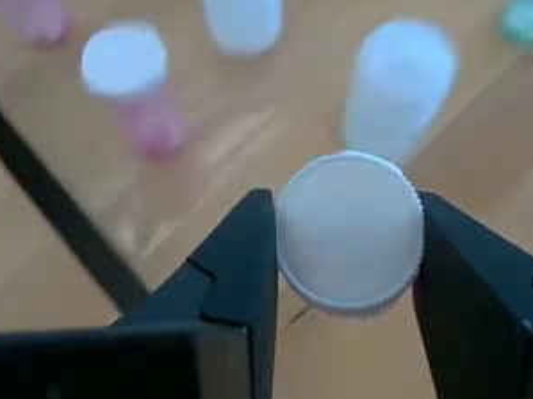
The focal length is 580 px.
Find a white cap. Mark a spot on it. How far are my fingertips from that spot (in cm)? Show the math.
Where the fingertips would meet: pixel (347, 225), depth ≈ 11.0 cm
White cap: pixel (346, 232), depth ≈ 9.8 cm
Ahead = object depth - fingertip depth = 9.8 - 11.0 = -1.2 cm
Right of the fingertips ≈ -0.1 cm
Down from the fingertips ≈ -0.1 cm
Distance = sqrt(ahead^2 + right^2 + down^2) = sqrt((-1.2)^2 + (-0.1)^2 + (-0.1)^2) = 1.2 cm
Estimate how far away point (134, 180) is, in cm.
23.3
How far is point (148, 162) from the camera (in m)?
0.236
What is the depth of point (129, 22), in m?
0.265
